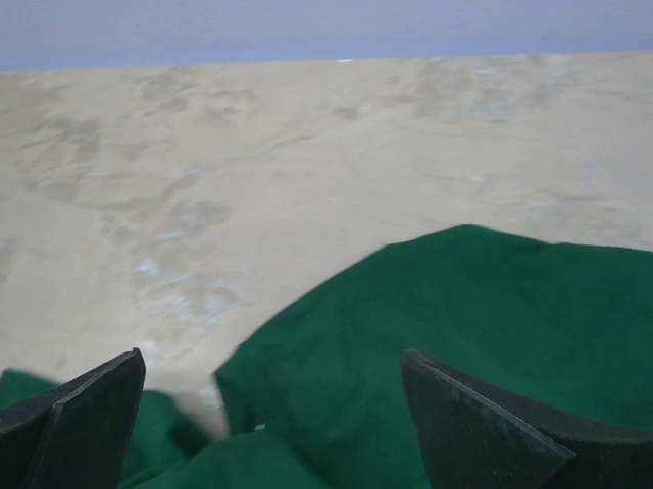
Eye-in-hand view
Input: fingertips to the green cloth at (563, 320), forward component along the tool axis only? Reply in plain English.
Output: I'd say 11.5 centimetres.
Input: How far apart sideways are the gripper tips and the green cloth at (563, 320), and in what direction? Reply in plain English.
Output: My estimate is 21.1 centimetres to the right.
